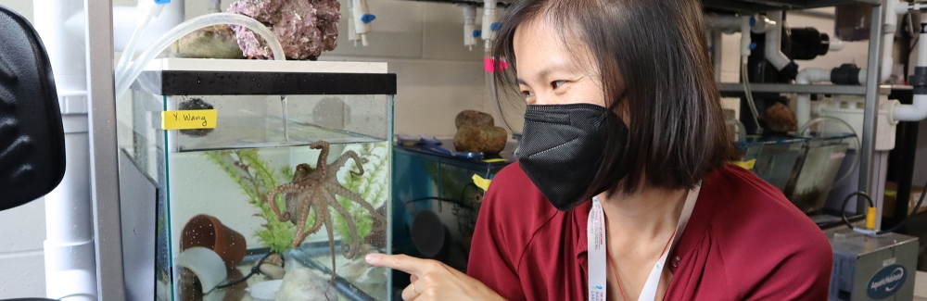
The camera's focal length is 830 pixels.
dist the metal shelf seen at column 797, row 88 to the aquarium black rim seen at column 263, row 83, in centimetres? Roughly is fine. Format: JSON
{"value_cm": 150}
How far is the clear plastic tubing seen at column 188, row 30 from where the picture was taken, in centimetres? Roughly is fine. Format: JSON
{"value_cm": 103}
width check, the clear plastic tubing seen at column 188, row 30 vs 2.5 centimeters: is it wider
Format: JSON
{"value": false}
